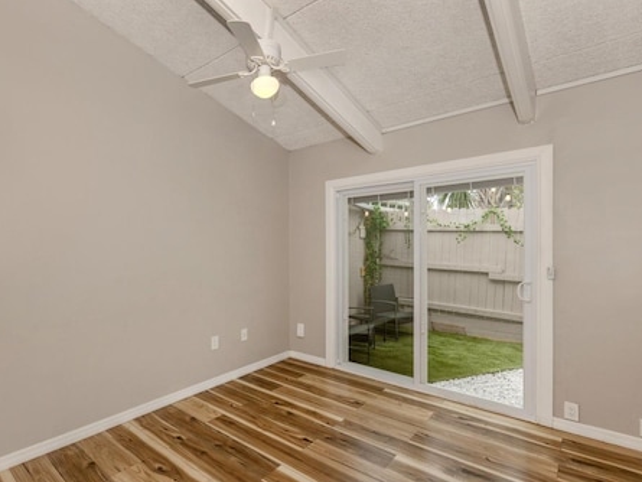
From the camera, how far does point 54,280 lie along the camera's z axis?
2170 millimetres

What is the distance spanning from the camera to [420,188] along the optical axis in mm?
3439

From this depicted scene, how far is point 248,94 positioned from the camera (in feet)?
11.0

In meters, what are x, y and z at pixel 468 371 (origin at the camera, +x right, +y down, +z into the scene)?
(1.28, 1.18, 3.20)

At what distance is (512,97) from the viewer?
2.71 m

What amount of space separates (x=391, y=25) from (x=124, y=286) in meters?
2.65

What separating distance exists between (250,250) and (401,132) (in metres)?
1.90

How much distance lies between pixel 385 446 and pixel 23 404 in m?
2.41

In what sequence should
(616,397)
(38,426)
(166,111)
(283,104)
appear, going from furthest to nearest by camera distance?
(283,104) → (166,111) → (616,397) → (38,426)

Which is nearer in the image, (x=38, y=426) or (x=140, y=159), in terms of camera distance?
(x=38, y=426)

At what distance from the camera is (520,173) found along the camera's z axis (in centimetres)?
299

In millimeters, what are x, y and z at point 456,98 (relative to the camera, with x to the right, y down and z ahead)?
(1053, -1119, 3105)

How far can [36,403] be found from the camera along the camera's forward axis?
6.62ft

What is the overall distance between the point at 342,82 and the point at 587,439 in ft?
10.5

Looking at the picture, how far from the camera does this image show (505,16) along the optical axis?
2100 millimetres

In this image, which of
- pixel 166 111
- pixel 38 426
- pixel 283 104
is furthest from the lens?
pixel 283 104

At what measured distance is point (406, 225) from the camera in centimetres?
356

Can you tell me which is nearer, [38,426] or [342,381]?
[38,426]

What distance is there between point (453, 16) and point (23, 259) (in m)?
3.08

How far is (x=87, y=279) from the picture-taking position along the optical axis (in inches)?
92.6

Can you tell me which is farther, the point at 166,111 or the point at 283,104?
the point at 283,104

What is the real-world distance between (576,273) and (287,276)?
273 centimetres

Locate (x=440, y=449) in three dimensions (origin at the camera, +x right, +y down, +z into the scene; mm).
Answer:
(784, 1413, 2335)
